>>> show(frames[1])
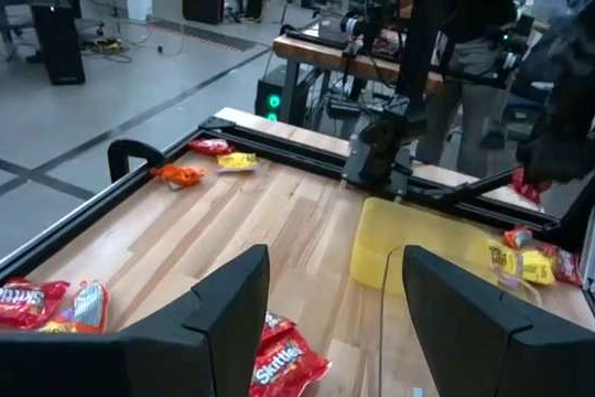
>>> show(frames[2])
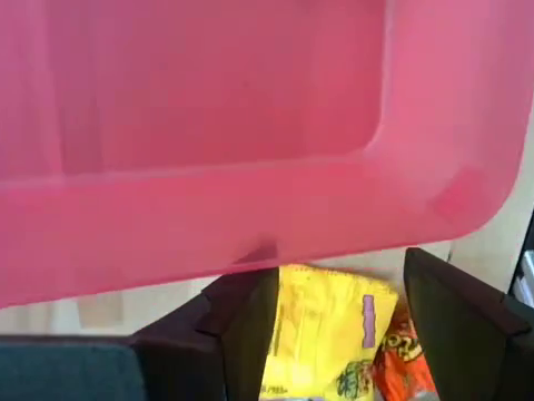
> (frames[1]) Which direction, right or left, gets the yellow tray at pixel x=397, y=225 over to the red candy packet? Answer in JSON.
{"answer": "left"}
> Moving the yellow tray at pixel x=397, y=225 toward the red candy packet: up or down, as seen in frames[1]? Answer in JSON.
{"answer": "down"}
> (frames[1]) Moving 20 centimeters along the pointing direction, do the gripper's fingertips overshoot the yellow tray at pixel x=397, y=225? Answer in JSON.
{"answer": false}
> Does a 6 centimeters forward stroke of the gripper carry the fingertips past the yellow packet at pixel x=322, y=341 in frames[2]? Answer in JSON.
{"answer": true}
